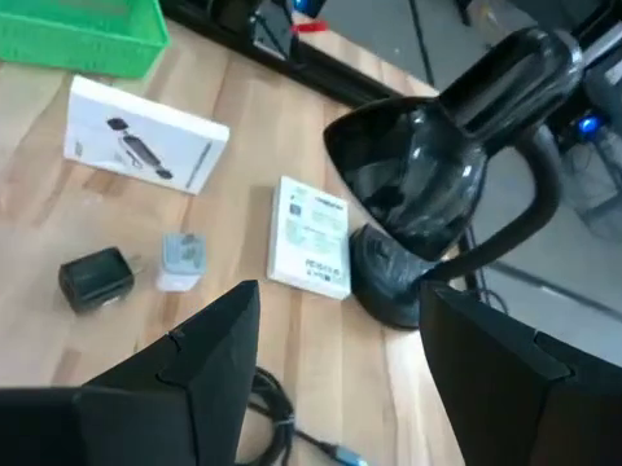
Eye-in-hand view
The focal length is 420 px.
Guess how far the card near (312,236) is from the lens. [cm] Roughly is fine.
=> Roughly 42 centimeters.
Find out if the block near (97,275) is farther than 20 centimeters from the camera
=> Yep.
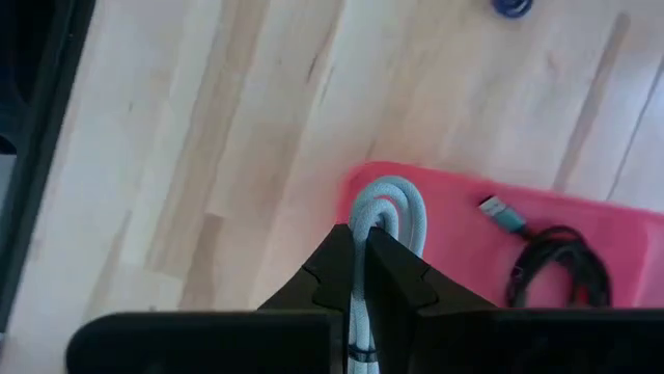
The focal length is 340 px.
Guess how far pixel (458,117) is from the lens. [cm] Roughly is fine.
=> Roughly 22 centimeters.
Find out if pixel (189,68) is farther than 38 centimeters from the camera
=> Nope.
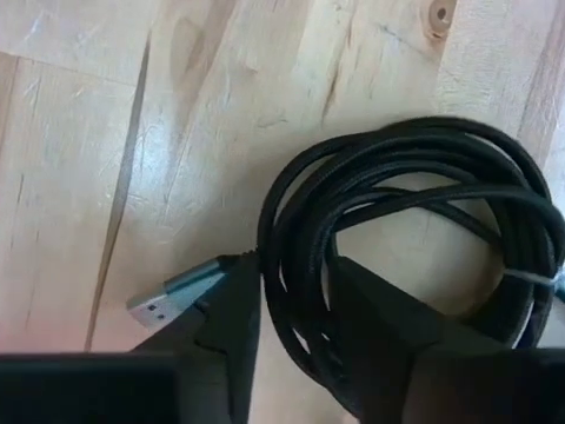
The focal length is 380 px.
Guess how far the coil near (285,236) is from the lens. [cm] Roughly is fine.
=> Roughly 11 centimeters.
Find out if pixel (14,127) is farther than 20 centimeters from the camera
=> Nope.
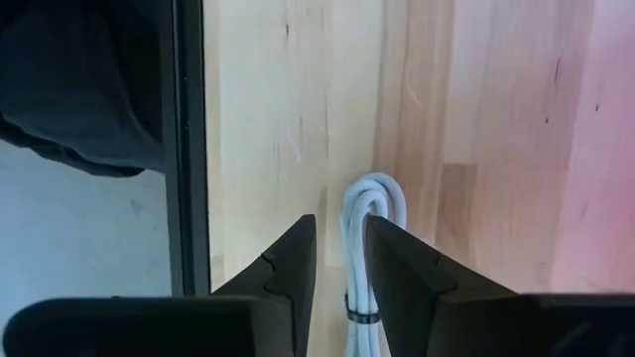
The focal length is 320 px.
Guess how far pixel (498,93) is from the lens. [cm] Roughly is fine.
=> Roughly 11 centimeters.
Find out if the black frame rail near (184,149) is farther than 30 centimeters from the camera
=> Nope.
